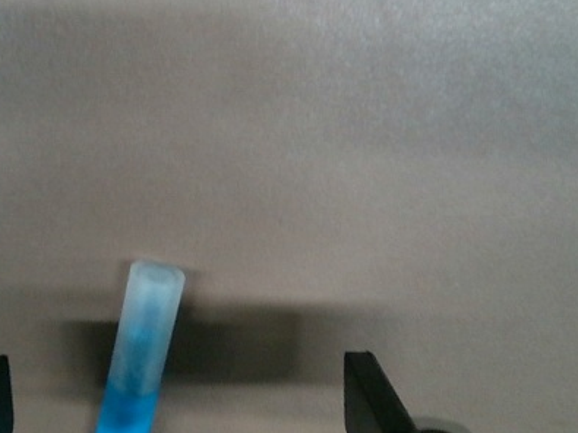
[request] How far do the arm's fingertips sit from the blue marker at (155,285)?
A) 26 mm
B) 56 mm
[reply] A
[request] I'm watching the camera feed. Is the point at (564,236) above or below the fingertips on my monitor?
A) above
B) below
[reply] A
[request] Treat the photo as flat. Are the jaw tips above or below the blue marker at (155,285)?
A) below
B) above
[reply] A
